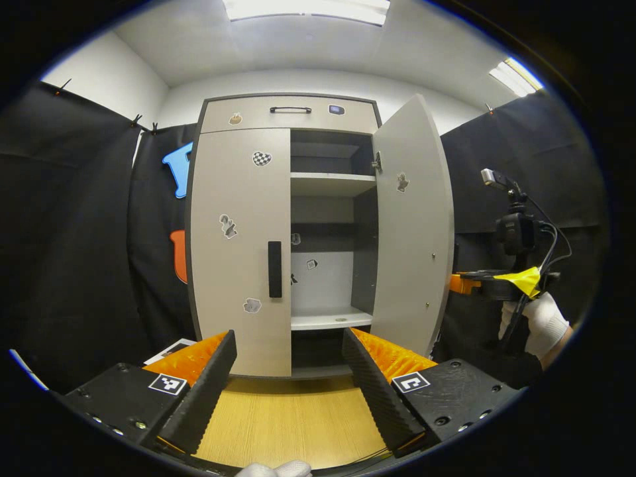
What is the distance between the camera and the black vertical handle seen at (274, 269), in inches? around 17.9 in
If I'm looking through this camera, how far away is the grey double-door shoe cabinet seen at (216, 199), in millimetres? around 459 mm
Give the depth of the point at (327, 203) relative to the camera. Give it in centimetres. around 79.5 cm
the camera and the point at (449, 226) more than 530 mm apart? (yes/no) no
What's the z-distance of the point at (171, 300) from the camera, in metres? around 0.838 m
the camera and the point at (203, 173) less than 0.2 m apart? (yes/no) no
